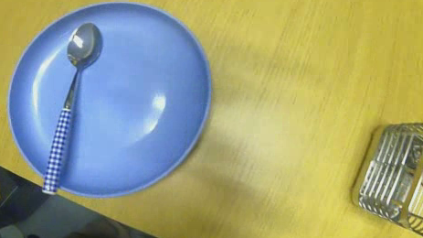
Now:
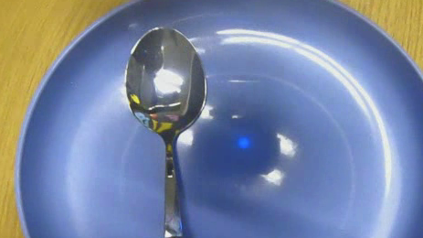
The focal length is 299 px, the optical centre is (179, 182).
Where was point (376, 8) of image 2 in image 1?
[191, 2]
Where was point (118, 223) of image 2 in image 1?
[52, 116]
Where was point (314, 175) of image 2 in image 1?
[139, 86]
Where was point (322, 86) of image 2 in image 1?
[144, 46]
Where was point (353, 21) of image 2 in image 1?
[155, 13]
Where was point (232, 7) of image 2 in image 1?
[103, 18]
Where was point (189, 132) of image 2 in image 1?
[84, 73]
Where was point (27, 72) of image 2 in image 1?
[18, 54]
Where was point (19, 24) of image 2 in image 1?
[14, 30]
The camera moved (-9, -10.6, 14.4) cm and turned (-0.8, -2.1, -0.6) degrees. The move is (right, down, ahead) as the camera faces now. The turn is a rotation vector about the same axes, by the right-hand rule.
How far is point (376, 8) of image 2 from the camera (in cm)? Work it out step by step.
Same point in image 1: (191, 2)
Lens distortion: too large to triangulate
Depth by eye ≈ 11.6 cm
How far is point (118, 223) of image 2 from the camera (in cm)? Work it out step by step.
Same point in image 1: (52, 116)
Lens distortion: too large to triangulate
Depth by eye ≈ 14.2 cm
